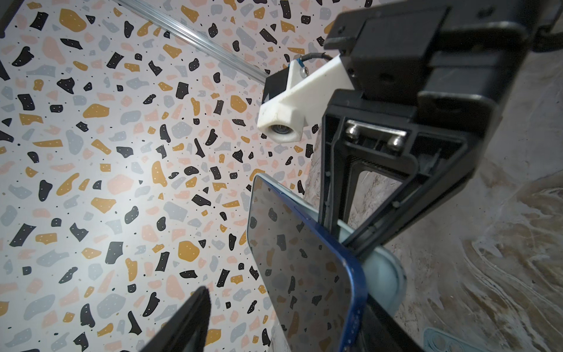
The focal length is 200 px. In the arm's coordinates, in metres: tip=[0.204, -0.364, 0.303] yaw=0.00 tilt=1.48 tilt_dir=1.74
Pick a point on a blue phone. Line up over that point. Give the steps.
Blue phone: pixel (311, 323)
Where the gripper would land: (308, 308)
Offset right in the image: about -0.002 m
Offset up in the image: about -0.005 m
Image right, in the arm's axes = (cos(yaw), sin(yaw)) = (cos(0.00), sin(0.00)) = (1.000, 0.000)
Image up, in the arm's axes = (-sin(yaw), cos(yaw)) = (0.000, 1.000)
Move = offset right * image right + offset up * image up = -0.002 * (1.000, 0.000) + (-0.005) * (0.000, 1.000) = (-0.002, -0.005) m
New position = tip + move = (0.204, -0.364) + (-0.002, -0.005) = (0.202, -0.369) m
Length of the move = sqrt((-0.002)^2 + (-0.005)^2) = 0.005 m
Lined up before moving (within 0.02 m)? 0.005 < 0.02, so yes
